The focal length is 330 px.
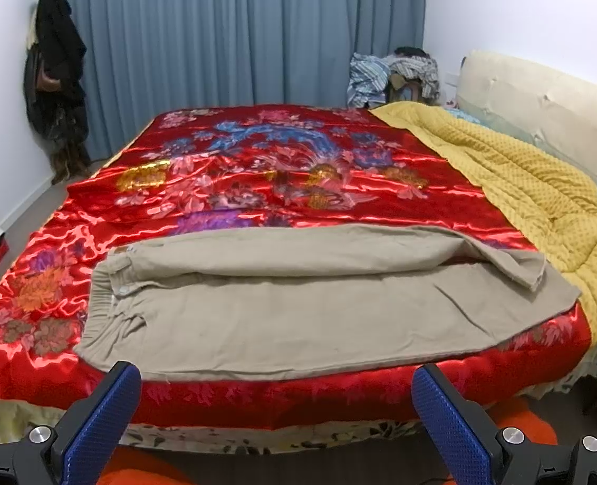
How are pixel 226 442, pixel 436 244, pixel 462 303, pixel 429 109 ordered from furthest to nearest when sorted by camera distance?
1. pixel 429 109
2. pixel 436 244
3. pixel 462 303
4. pixel 226 442

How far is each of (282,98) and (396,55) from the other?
1.105 m

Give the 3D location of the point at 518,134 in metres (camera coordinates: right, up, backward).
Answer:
(1.160, 0.593, -1.348)

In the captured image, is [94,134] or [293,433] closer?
[293,433]

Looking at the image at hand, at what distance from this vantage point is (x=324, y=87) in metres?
2.439

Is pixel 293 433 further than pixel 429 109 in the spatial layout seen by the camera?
No

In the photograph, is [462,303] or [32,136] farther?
[32,136]

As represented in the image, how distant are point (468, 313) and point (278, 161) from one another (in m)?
0.681

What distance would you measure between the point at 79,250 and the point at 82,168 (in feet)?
7.261

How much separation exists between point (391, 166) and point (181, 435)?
962 mm

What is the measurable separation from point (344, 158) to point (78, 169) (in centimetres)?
232.7

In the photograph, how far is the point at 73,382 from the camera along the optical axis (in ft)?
1.090

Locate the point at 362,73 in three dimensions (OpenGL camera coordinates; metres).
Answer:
(0.544, 1.402, -2.381)

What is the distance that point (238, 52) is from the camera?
7.415 ft

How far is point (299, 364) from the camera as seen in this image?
388 millimetres

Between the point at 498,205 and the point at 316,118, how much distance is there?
3.379 feet

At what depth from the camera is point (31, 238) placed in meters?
0.616

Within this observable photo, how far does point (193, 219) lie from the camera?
68.6 centimetres

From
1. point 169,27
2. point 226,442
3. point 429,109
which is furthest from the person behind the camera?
point 169,27

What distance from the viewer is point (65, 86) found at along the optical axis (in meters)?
1.786

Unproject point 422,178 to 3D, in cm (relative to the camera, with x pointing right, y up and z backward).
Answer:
(39.9, 21.0, -97.5)

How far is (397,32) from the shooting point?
7.991ft

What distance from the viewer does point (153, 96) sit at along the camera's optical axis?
7.591 ft
